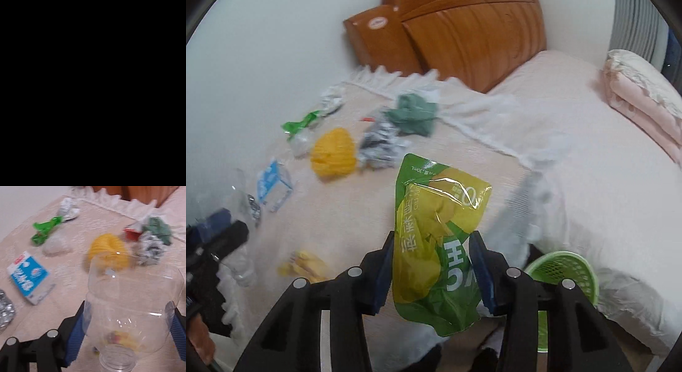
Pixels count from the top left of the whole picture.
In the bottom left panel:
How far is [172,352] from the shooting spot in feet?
0.625

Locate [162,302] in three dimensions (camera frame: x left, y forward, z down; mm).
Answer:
(-46, 92, 17)

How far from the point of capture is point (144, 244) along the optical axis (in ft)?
0.836

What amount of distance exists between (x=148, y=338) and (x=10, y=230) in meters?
0.519

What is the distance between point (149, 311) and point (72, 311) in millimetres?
195

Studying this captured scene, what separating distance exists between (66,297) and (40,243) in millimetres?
185

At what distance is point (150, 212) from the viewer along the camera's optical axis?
36.9cm

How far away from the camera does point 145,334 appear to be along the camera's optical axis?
8.7 centimetres

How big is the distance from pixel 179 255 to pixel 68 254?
253 mm

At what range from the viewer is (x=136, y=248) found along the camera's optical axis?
12.35 inches

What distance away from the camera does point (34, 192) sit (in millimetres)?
426

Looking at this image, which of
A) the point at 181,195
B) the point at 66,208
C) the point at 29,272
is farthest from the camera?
the point at 181,195

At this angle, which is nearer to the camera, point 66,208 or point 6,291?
point 6,291

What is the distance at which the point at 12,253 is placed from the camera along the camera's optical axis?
0.381 metres

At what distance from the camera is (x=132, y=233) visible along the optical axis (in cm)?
31.6

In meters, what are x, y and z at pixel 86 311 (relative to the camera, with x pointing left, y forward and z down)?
(0.005, 0.100, 0.022)

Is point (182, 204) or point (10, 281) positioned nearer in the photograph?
point (10, 281)
